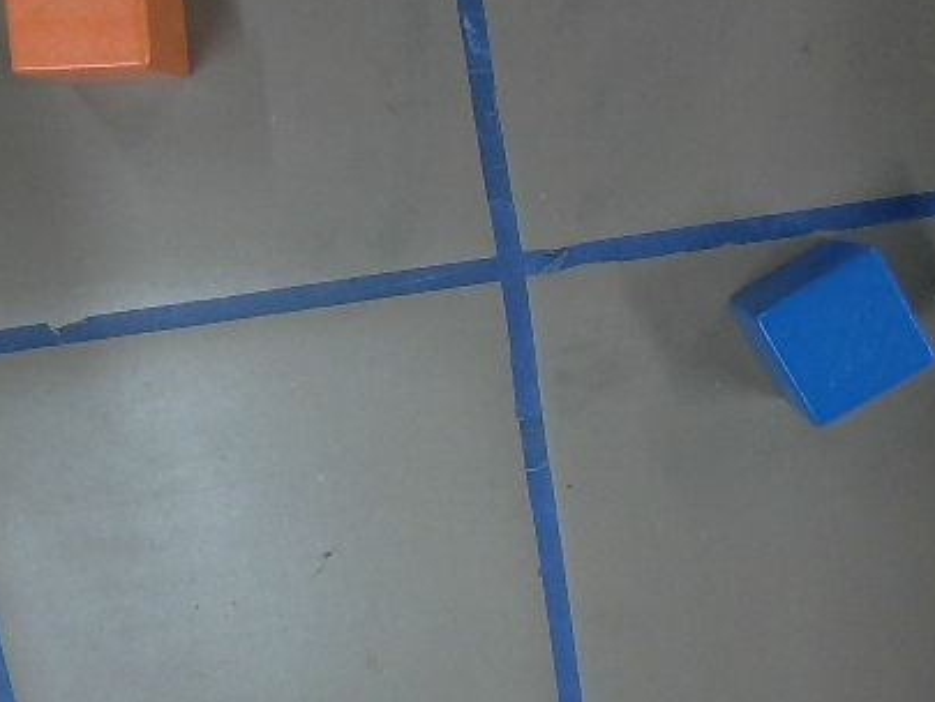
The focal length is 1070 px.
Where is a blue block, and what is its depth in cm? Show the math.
Location: (832, 326)
Endpoints: (794, 259), (872, 399)
Size in the image = √((872 - 794)² + (399 - 259)²) = 160 px
Real size ≈ 6.1 cm
Depth = focal length · real size / size in the image = 1070 · 6.1 / 160 = 40.8 cm
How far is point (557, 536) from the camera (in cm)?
45.1
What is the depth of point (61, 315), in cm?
43.7
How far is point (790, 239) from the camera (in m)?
0.426
